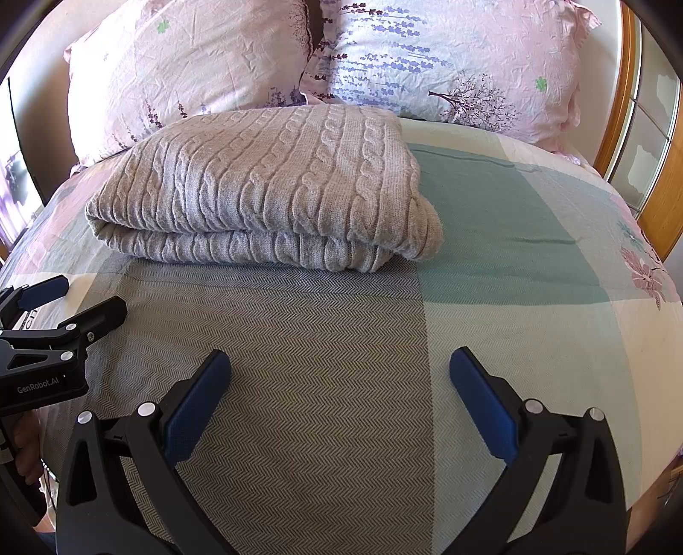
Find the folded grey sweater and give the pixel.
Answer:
[273,188]

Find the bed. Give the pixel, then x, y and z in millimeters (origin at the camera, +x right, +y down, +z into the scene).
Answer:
(534, 325), at (114, 26, 124)

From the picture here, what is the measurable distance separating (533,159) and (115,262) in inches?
19.11

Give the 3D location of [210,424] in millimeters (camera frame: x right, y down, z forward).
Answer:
(-57, 63, 92)

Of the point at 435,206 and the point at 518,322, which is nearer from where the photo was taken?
the point at 518,322

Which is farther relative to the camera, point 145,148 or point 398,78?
point 398,78

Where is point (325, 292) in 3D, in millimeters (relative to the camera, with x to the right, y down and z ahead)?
(-8, 6, 137)

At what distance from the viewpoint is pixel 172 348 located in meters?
0.11

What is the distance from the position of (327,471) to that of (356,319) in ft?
0.24

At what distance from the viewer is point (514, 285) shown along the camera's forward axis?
14.2cm

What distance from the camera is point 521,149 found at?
10.83 inches

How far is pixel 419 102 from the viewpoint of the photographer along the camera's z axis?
295mm

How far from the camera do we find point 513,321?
0.13 m

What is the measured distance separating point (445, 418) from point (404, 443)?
0.02 m

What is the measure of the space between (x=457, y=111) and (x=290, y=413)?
1.319 feet

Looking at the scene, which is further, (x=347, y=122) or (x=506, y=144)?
(x=506, y=144)

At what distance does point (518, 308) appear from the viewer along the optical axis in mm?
132

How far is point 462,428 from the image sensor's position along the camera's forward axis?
3.62 inches

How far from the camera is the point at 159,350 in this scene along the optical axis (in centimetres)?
11.2
